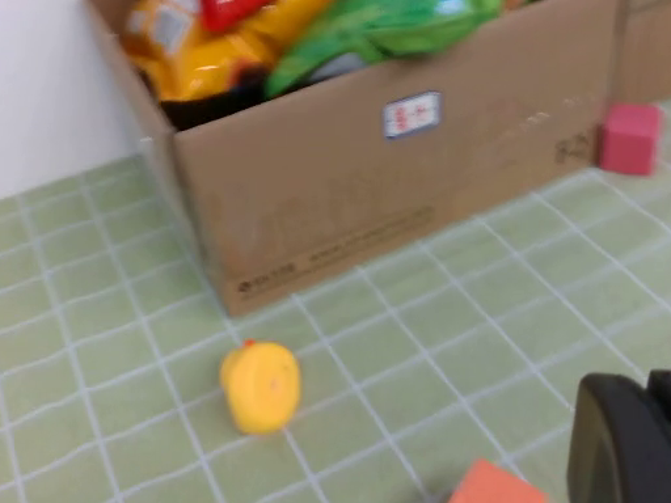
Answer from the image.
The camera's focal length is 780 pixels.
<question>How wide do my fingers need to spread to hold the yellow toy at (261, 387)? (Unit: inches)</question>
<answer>About 1.7 in, judging by the image.</answer>
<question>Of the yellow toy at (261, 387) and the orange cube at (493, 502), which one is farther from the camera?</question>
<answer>The yellow toy, by depth.</answer>
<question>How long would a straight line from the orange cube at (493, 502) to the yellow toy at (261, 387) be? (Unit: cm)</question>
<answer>That's roughly 13.7 cm.</answer>
